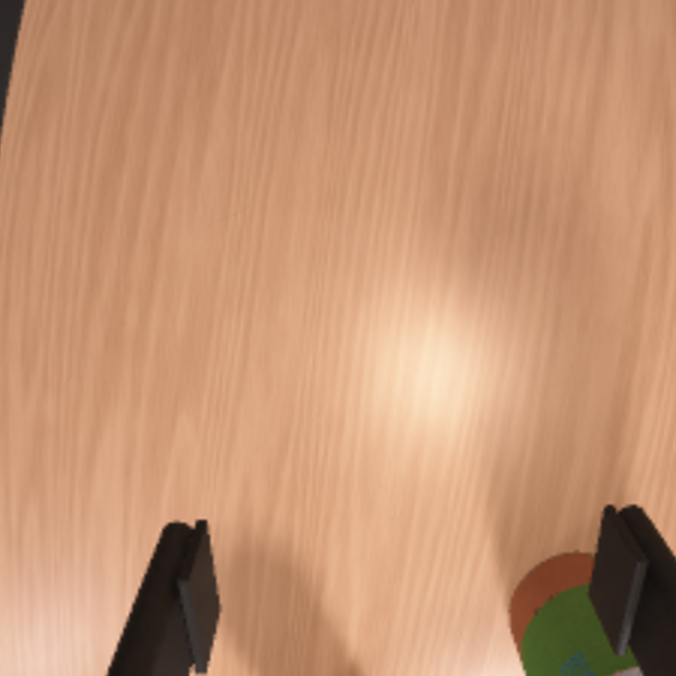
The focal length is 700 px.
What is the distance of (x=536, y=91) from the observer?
318 millimetres

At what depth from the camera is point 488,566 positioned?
1.116ft

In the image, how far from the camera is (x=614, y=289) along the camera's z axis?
324mm

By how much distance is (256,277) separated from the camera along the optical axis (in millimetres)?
335

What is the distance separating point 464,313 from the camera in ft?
1.082

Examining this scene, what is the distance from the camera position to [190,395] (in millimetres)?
342

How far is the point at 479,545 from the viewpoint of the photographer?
34.0cm

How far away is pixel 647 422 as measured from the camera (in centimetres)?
32.8

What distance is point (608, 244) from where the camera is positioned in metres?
0.322
